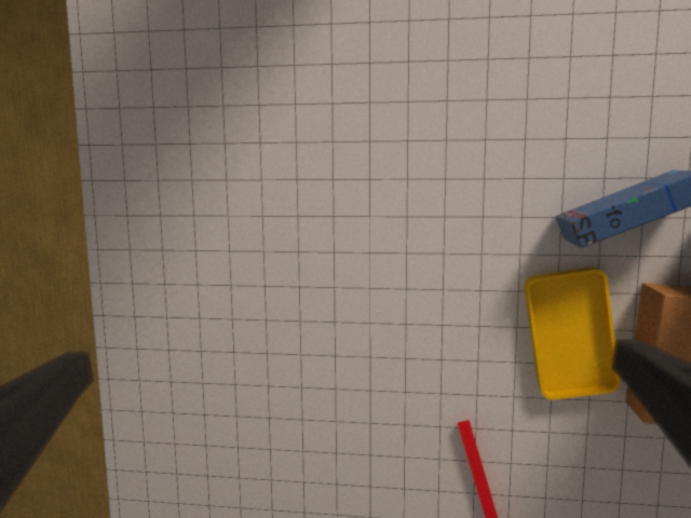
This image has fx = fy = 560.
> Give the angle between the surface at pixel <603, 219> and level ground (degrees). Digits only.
0
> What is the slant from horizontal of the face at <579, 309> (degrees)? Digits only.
0
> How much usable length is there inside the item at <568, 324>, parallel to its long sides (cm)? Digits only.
7.5
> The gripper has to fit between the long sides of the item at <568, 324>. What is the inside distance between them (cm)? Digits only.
4.4
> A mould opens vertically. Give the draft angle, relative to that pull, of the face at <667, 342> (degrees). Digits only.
90
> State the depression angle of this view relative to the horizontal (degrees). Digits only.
78
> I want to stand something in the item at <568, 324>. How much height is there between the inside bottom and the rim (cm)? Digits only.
0.8
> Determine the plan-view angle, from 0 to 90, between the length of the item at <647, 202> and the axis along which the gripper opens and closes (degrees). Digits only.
22
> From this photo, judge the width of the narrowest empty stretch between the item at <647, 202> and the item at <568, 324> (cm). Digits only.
2.0
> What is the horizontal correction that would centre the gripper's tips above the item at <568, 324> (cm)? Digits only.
12.8
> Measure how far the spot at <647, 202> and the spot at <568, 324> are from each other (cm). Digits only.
9.1
